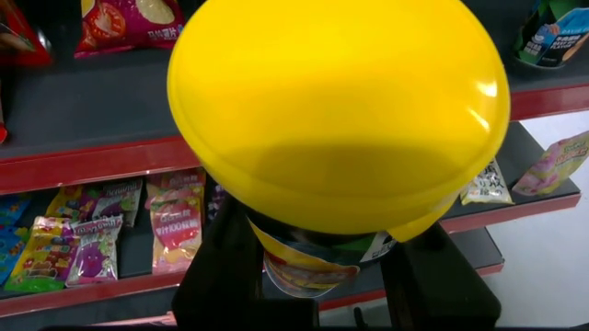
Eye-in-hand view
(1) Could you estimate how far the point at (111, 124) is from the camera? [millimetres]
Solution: Roughly 333 millimetres from the viewpoint.
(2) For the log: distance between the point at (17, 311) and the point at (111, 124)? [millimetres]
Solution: Just about 568 millimetres.
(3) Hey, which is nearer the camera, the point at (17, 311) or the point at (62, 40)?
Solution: Closer: the point at (62, 40)
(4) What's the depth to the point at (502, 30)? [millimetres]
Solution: I'd estimate 447 millimetres.
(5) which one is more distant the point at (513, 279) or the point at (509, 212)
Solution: The point at (513, 279) is farther.
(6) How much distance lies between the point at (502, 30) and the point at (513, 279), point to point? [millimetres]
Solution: 1048 millimetres or so.
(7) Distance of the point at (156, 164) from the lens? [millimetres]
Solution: Approximately 324 millimetres.
